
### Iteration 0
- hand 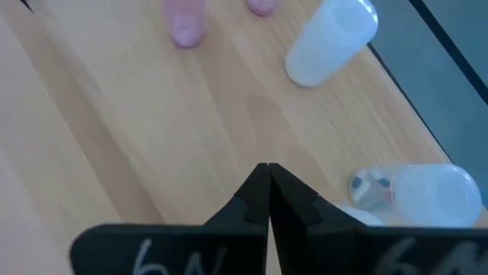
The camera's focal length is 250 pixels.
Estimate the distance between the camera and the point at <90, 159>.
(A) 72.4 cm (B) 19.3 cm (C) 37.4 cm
(B)
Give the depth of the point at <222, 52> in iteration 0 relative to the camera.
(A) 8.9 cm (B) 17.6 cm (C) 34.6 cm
(B)
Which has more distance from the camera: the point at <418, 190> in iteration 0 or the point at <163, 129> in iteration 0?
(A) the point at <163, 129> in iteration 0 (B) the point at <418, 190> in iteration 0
(A)

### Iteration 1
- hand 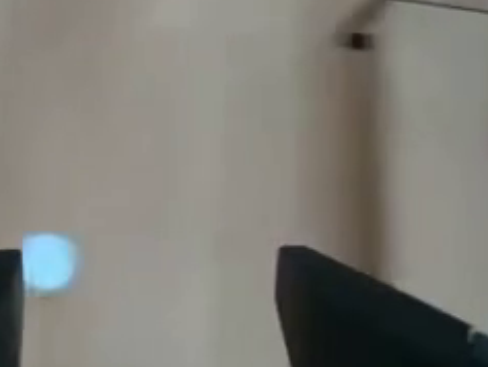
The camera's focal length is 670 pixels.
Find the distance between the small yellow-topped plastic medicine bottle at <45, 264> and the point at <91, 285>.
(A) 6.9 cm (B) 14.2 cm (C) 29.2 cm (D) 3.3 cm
(A)
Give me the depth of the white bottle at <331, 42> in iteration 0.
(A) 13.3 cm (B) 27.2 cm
(A)
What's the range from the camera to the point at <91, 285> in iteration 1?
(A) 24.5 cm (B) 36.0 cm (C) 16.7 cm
(B)
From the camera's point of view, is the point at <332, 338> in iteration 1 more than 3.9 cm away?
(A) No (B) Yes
(B)
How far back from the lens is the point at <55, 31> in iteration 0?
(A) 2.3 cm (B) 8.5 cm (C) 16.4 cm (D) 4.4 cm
(C)
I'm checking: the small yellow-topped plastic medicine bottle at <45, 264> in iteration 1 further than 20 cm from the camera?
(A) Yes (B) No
(A)
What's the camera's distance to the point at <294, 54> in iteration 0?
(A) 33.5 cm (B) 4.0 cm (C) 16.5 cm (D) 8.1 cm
(C)
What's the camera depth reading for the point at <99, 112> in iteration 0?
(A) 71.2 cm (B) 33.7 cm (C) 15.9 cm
(C)
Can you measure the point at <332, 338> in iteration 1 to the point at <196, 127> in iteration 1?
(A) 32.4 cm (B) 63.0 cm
(A)
